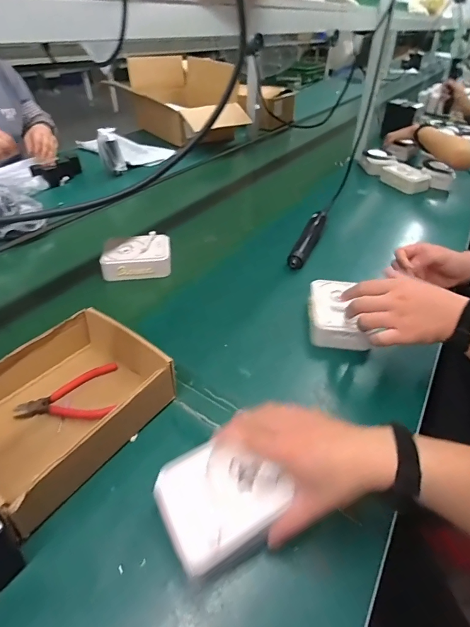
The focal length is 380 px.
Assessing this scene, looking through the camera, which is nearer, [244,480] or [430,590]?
[244,480]

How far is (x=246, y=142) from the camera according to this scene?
1513mm

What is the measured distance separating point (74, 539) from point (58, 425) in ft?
0.447

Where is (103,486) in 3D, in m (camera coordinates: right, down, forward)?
(-0.143, 0.188, 0.455)

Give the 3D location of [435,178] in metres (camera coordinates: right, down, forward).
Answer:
(0.620, -0.420, 1.101)

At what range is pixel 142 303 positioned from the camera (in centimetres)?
90.3

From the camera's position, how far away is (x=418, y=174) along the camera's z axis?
1.083 m

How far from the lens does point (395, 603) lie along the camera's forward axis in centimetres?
86.8

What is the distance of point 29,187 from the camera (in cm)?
99.9

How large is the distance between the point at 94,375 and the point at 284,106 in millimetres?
1452

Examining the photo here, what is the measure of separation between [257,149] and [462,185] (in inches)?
32.15

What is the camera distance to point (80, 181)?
1.078 meters

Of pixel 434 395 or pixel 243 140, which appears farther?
pixel 243 140

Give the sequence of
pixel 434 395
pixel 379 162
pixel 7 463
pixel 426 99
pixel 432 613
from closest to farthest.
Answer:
pixel 7 463 < pixel 434 395 < pixel 432 613 < pixel 379 162 < pixel 426 99

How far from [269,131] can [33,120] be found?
2.798 ft

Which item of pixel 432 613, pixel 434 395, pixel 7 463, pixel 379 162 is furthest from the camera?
pixel 379 162

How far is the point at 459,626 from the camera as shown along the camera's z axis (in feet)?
2.717

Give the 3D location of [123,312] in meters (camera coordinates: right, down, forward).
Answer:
(-0.243, -0.007, 0.862)

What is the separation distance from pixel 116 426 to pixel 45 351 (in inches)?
5.91

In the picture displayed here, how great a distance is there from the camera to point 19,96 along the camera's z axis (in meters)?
1.218

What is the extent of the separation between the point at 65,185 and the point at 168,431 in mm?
845

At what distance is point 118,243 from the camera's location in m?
0.770

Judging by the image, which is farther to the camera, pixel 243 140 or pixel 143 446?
pixel 243 140
